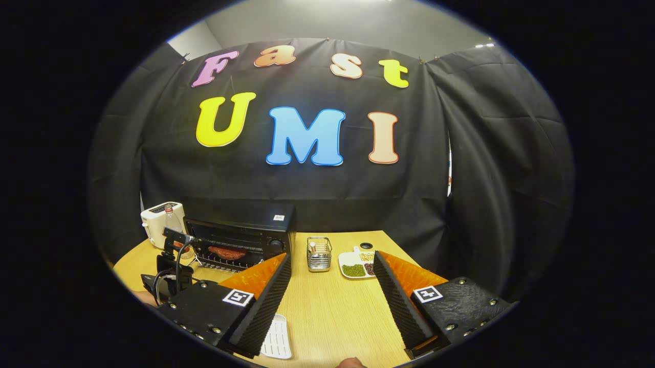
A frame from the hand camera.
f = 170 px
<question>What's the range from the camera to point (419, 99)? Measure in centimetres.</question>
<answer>Around 71.2 centimeters</answer>
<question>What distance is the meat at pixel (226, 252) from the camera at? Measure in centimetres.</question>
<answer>Around 37.1 centimeters</answer>
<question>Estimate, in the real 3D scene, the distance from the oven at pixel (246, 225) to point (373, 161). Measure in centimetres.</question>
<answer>Around 58.9 centimeters</answer>
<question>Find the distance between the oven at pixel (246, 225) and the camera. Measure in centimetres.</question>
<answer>Around 35.3 centimeters</answer>
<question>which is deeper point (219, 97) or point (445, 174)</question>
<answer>Point (445, 174)</answer>
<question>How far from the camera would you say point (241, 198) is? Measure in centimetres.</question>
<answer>Around 66.9 centimeters</answer>
